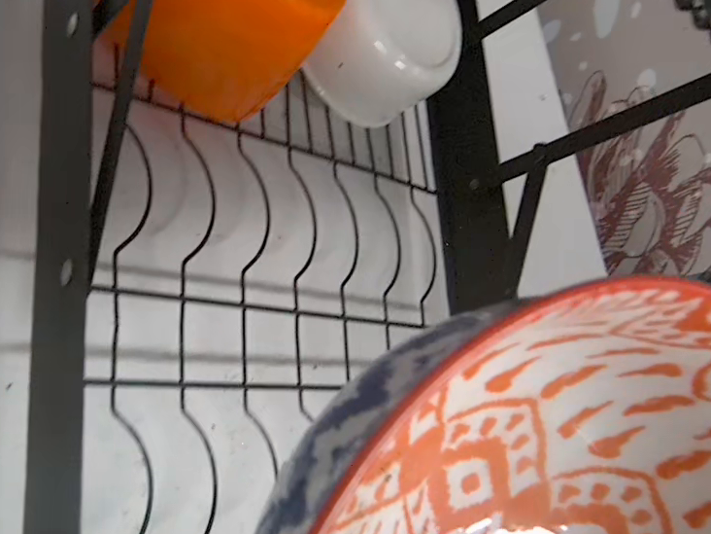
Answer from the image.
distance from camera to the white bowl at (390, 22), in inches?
14.5 in.
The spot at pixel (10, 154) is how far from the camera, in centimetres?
27.1 cm.
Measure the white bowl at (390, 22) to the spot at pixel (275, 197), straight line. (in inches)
4.3 in.
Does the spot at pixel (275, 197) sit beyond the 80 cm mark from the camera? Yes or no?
No.
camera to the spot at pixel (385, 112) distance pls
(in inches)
15.9 in.
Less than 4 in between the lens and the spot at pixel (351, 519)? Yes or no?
No.
